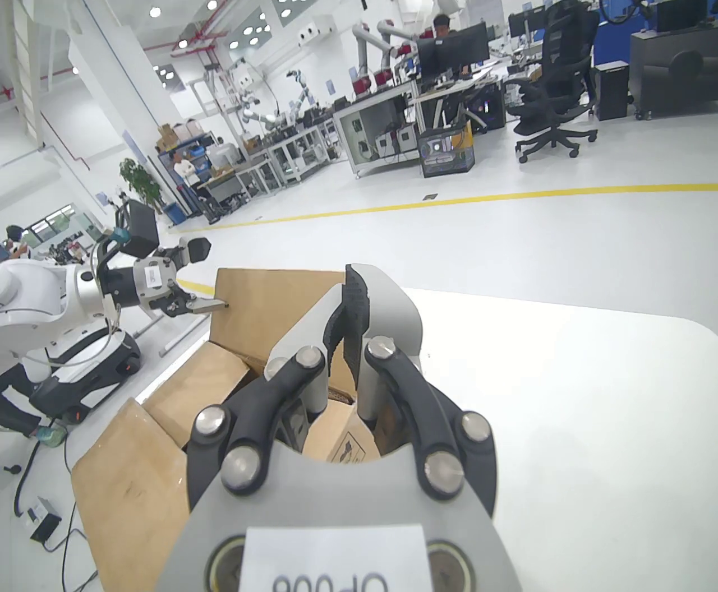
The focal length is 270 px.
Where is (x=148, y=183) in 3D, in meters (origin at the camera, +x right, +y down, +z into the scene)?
(-3.493, -1.748, 4.546)

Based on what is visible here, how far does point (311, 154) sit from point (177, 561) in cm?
496.2

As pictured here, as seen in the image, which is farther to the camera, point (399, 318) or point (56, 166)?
point (56, 166)

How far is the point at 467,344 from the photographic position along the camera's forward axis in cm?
42.0

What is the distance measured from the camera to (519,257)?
132.4 cm

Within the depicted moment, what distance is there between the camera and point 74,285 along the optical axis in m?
0.309

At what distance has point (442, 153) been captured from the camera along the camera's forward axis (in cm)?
230.3

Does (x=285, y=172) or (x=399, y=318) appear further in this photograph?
(x=285, y=172)

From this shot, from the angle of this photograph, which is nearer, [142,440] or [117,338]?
[142,440]

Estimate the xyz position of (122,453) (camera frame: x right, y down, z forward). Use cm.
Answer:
(-26.4, 20.0, 29.3)

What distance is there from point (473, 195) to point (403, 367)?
217.8cm

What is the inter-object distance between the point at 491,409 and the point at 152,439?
41.2 cm

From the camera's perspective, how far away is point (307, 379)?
7.6 cm

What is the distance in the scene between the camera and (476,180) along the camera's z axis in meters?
2.111

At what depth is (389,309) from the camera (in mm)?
99

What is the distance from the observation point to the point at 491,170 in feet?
7.016

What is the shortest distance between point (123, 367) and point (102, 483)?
6.642ft

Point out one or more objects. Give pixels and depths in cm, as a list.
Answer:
- box (129, 494): 25.0 cm
